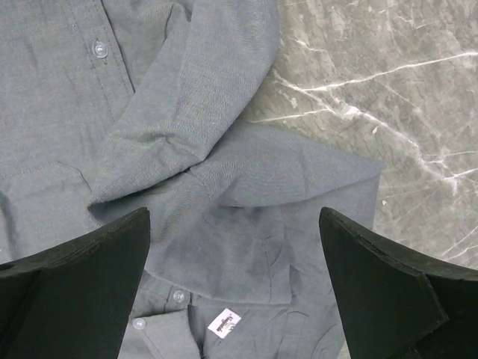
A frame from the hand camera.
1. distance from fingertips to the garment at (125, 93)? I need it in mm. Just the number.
159
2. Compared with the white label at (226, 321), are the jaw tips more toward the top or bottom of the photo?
top
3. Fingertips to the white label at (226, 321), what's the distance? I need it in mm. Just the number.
220
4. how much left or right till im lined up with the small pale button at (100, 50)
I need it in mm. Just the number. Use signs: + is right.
-112
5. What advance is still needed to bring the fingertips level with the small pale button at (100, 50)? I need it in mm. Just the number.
146
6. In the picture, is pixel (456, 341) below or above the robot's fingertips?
below
